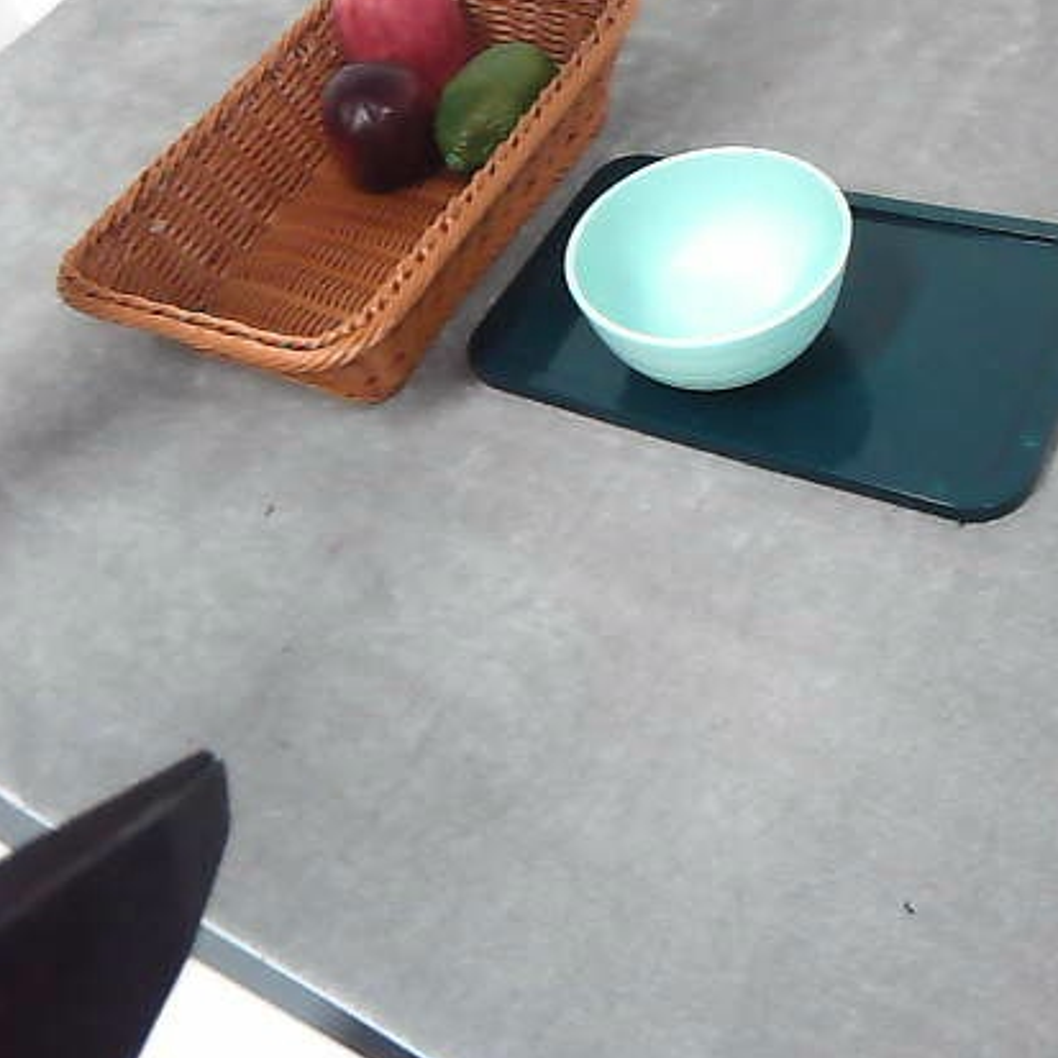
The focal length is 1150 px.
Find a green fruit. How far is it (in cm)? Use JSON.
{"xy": [490, 101], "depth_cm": 57.4}
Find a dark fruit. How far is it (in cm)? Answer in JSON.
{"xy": [380, 121], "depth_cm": 57.9}
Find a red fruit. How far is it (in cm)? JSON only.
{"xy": [403, 14], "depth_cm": 61.0}
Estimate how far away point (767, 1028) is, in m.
0.352
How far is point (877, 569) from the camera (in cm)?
43.9
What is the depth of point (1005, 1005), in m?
0.343
